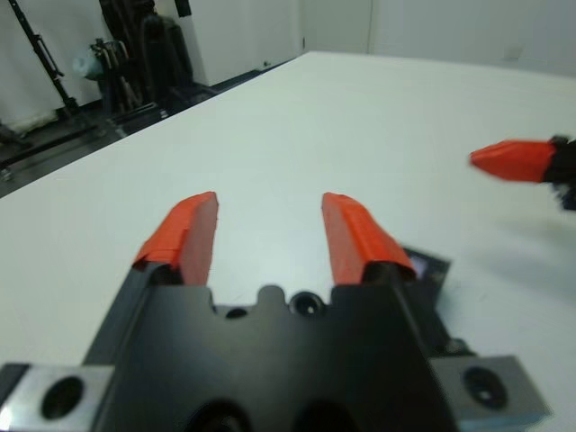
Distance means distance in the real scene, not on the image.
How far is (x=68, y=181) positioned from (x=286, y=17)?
3239 millimetres

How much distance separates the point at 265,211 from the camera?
0.319 metres

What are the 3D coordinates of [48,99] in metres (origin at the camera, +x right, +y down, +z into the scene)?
(-1.981, -1.127, 2.369)

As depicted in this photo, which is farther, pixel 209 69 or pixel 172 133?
pixel 209 69

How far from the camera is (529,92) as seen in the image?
42.4 cm

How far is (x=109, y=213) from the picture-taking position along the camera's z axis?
358mm

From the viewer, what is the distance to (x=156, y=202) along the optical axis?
0.362m

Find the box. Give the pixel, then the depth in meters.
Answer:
(431,271), 0.206 meters

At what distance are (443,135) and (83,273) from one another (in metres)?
0.481

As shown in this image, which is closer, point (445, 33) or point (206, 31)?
point (445, 33)

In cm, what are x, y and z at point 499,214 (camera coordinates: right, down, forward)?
(22.8, -1.1, 26.7)

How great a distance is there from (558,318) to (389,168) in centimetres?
21.1

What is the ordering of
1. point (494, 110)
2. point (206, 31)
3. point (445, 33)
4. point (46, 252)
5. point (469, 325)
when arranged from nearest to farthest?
point (469, 325) → point (46, 252) → point (494, 110) → point (445, 33) → point (206, 31)

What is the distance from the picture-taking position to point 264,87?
604mm

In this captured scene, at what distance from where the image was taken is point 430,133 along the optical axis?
37.9 centimetres

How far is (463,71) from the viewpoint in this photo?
514 millimetres

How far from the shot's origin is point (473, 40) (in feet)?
6.103

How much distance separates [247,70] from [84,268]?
3.071m
